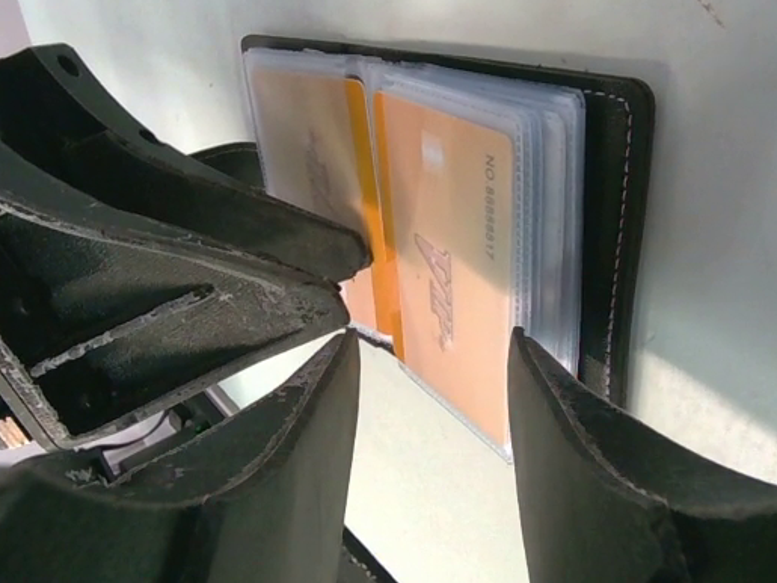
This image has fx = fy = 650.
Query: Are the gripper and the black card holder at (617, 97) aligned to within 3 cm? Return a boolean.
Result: False
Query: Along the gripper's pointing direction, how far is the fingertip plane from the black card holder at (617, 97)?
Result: 2.3 cm.
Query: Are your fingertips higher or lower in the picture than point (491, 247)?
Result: Lower.
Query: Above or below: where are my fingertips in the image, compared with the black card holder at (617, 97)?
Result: Below.
